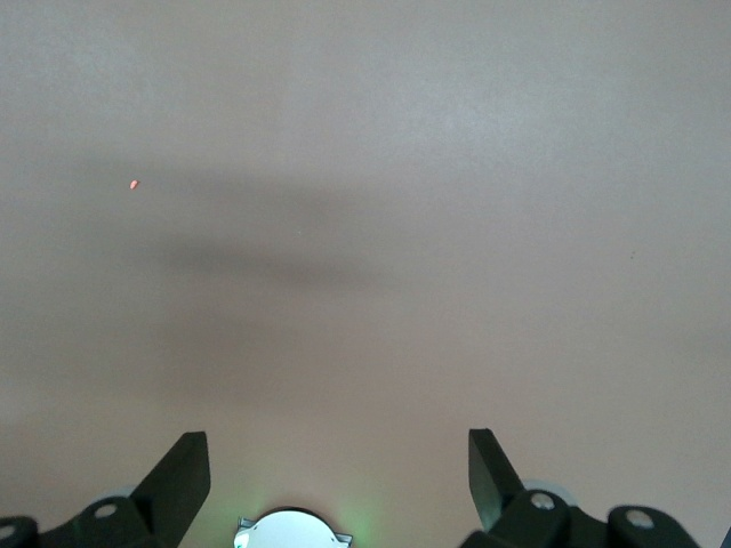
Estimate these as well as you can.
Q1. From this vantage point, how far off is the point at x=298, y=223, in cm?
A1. 57.4 centimeters

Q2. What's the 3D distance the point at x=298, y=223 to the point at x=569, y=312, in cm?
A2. 38.1 centimeters

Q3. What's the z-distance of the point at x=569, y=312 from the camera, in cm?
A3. 59.5 centimeters

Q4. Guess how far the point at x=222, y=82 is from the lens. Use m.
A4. 0.528 meters

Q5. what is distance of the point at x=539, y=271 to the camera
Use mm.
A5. 580 millimeters

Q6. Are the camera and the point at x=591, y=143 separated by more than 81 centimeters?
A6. no

